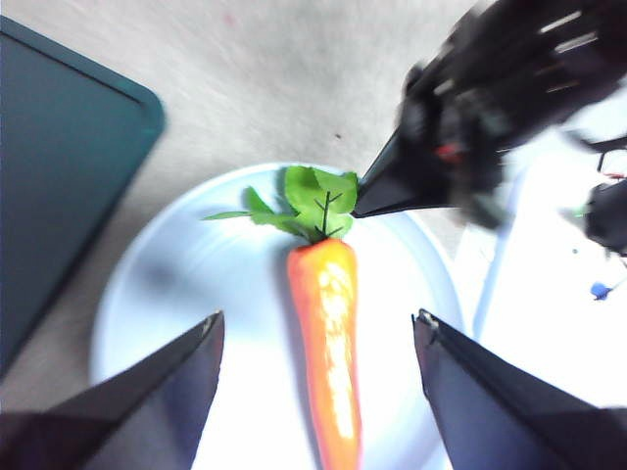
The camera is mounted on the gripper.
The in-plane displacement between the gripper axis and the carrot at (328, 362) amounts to 5 millimeters right and 93 millimeters down.
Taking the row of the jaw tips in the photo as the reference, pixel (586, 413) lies below it.
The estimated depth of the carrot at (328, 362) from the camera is 266 millimeters.
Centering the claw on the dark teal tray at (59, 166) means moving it 179 millimeters left and 9 millimeters up.
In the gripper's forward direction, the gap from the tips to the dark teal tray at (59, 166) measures 189 millimeters.
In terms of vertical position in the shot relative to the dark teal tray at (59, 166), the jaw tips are further down.
